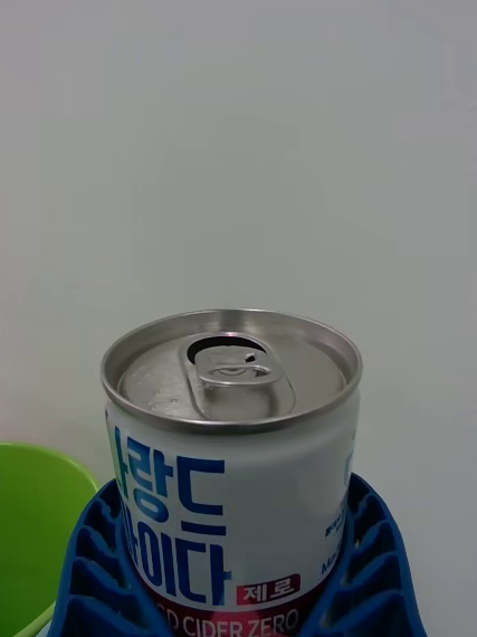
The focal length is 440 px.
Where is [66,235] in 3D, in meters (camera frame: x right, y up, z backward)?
(-0.131, 0.063, -0.334)

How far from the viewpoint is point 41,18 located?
31.0 centimetres

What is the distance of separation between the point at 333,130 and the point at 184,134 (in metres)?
0.097

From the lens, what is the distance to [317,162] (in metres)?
0.279

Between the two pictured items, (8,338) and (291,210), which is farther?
(8,338)

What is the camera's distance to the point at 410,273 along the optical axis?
278 mm

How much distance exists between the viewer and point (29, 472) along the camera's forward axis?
11.03 inches

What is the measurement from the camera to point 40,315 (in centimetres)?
35.1

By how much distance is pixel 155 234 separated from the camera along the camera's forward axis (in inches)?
12.17

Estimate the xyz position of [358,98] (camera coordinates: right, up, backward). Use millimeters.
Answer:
(73, 134, -270)

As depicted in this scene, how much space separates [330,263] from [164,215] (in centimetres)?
11.7

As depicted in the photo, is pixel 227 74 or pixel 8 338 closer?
pixel 227 74

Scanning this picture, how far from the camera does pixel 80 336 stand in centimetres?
34.6

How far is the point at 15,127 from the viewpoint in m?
0.329

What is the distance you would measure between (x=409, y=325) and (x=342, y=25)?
0.187m

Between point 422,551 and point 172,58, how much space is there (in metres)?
0.359

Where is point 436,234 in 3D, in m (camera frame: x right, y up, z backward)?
(0.121, 0.052, -0.271)

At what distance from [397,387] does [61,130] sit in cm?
29.7

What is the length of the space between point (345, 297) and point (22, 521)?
0.262 m

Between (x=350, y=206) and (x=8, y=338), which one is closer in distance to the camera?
(x=350, y=206)

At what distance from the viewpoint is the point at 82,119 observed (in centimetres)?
31.5
